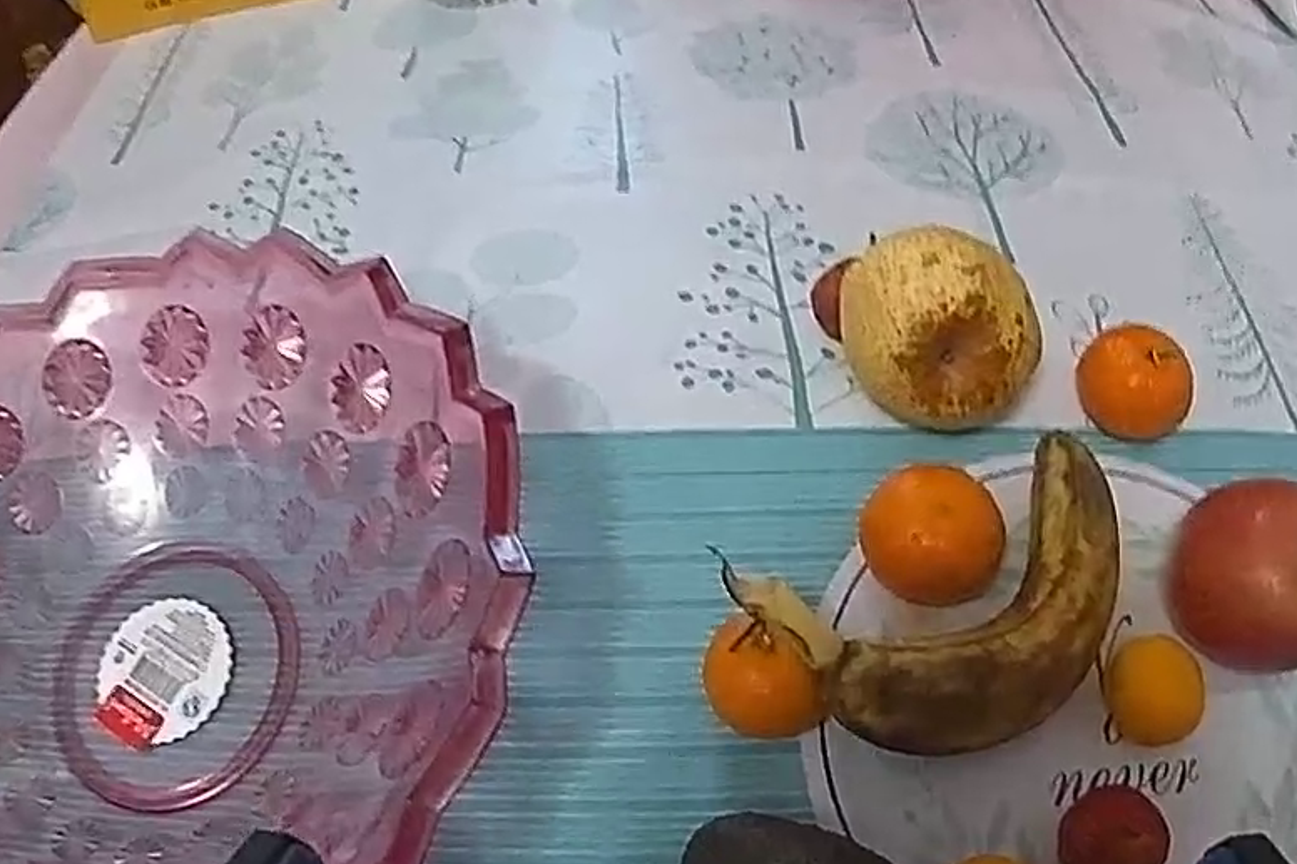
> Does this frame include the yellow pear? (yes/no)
Yes
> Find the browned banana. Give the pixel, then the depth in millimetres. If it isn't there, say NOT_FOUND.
(1005,634), 294 mm
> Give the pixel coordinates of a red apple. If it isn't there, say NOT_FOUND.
(1264,575)
